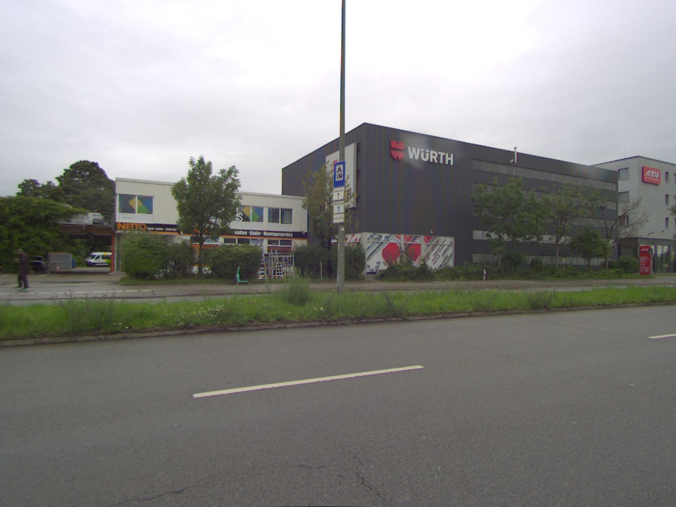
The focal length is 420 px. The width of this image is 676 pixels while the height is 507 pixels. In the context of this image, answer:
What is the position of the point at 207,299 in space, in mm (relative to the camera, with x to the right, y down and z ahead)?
(-2673, 909, 8388)

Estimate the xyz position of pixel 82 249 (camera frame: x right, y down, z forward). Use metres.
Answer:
(-45.04, -0.63, 71.48)

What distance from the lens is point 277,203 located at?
42946 millimetres

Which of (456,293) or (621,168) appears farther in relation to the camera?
(621,168)

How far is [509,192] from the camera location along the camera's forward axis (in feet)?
116

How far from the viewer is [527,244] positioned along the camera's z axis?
4456cm

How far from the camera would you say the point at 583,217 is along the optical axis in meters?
49.5

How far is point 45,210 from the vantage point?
3464 cm

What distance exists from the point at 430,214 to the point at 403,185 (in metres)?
3.85

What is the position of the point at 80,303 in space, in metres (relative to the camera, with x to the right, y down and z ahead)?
(-4.49, 0.83, 7.06)

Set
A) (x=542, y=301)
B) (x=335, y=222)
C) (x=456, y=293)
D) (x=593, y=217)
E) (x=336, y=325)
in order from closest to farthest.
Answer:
(x=336, y=325), (x=456, y=293), (x=542, y=301), (x=335, y=222), (x=593, y=217)

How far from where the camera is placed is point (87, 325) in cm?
661

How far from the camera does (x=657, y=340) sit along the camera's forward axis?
25.3 feet

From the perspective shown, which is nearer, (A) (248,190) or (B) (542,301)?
(B) (542,301)

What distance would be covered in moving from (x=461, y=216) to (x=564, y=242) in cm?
1304

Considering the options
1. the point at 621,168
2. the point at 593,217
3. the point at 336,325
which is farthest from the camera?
the point at 621,168

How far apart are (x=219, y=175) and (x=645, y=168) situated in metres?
59.6

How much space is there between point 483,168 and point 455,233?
288 inches

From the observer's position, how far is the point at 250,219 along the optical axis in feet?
136

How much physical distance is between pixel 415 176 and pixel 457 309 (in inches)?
1111

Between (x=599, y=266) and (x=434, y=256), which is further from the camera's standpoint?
(x=599, y=266)

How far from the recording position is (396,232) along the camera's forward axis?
3644cm

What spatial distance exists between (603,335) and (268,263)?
2525 cm
